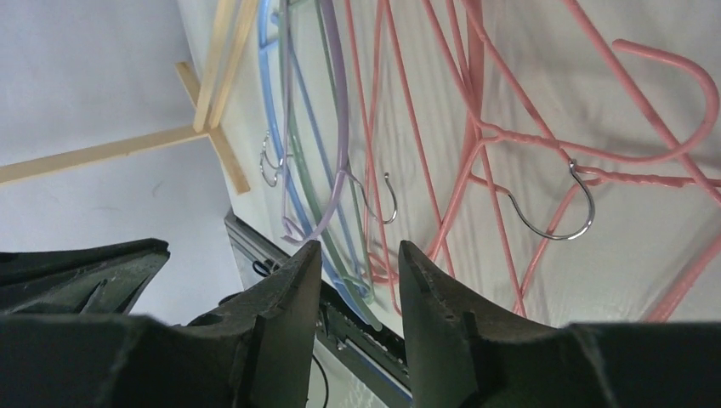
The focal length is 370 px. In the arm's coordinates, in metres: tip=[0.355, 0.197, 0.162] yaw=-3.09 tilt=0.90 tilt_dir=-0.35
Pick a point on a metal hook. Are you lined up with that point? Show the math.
Metal hook: pixel (579, 233)
Going straight down, the gripper lands at: (539, 146)
Offset right in the image ~ 0.040 m
Offset up in the image ~ -0.045 m
Image right, in the arm's axes = (cos(yaw), sin(yaw)) = (cos(-3.09), sin(-3.09)) = (-0.999, -0.052)
Image up, in the arm's axes = (-sin(yaw), cos(yaw)) = (0.052, -0.999)
Move = offset right * image right + offset up * image up = 0.040 * (-0.999, -0.052) + (-0.045) * (0.052, -0.999) = (-0.042, 0.043) m
New position = tip + move = (0.355, 0.197) + (-0.042, 0.043) = (0.313, 0.240) m
Distance to move = sqrt((-0.042)**2 + 0.043**2) = 0.060 m
Lined up (within 0.02 m)? 0.060 >= 0.02, so no
